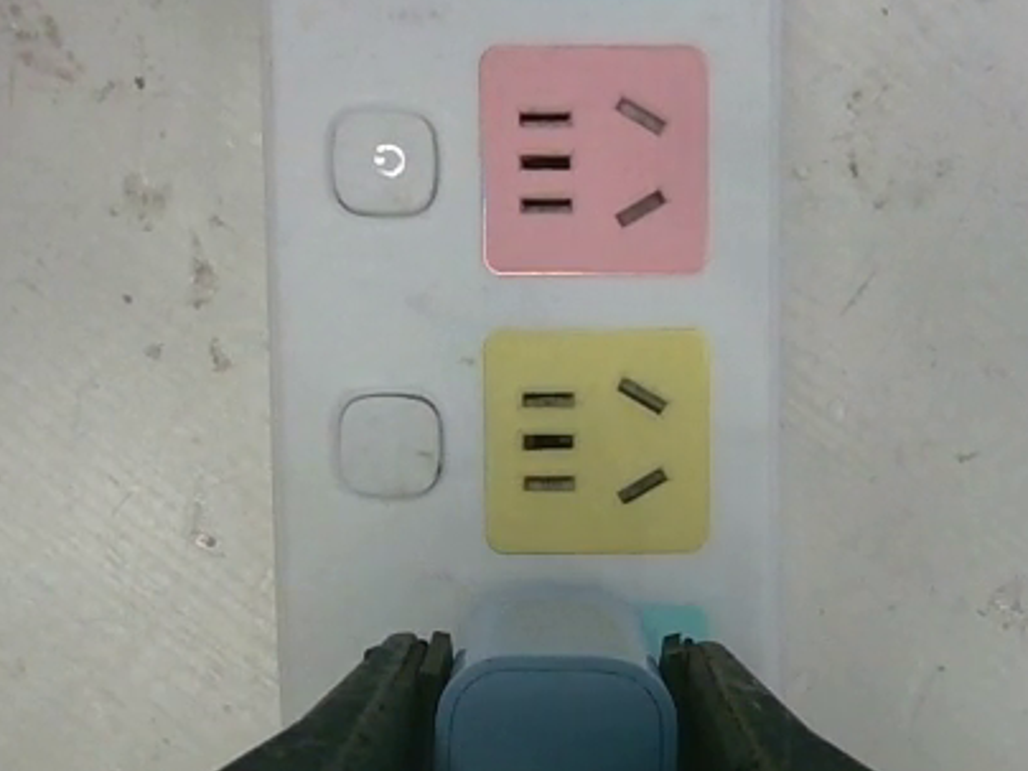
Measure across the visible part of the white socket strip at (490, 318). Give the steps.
Actual size ≈ 7.6 cm
Edges: (270, 318), (777, 318)
Size in pixels = 777 - 270 = 507 px
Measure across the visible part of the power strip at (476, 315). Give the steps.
Actual size ≈ 7.5 cm
Edges: (272, 318), (776, 312)
Size in pixels = sqrt((776 - 272)^2 + (318 - 312)^2) = 504 px
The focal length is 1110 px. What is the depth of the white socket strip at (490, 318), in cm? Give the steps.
Distance from the camera = focal length * actual size / size in pixels = 1110 * 7.6 / 507 = 16.6 cm
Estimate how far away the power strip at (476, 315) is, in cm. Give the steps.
Distance from the camera = focal length * actual size / size in pixels = 1110 * 7.5 / 504 = 16.5 cm
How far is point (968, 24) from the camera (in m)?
0.196
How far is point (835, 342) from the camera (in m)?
0.199
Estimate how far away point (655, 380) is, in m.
0.165
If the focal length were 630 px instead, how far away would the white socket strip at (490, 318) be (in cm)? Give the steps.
Distance from the camera = focal length * actual size / size in pixels = 630 * 7.6 / 507 = 9.4 cm
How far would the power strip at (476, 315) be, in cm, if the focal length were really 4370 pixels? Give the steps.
Distance from the camera = focal length * actual size / size in pixels = 4370 * 7.5 / 504 = 65.0 cm
